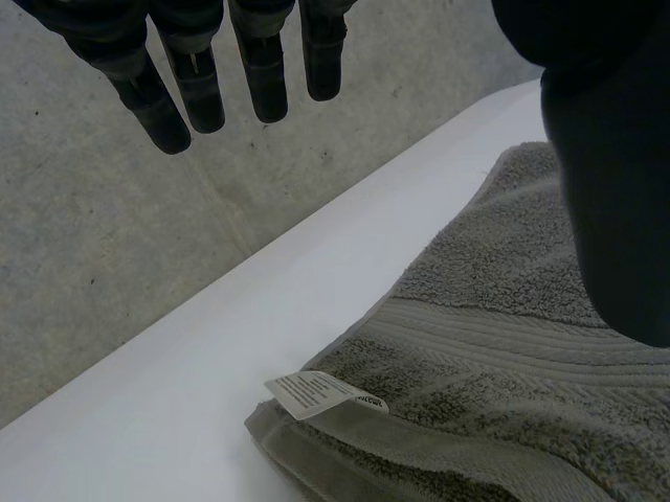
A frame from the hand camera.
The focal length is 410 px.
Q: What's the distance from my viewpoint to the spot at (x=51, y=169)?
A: approximately 53.9 centimetres
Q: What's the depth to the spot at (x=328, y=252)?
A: approximately 50.3 centimetres
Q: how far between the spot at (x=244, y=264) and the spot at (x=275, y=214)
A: approximately 10.3 centimetres
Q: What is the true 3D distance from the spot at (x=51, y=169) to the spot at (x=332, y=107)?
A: approximately 44.6 centimetres
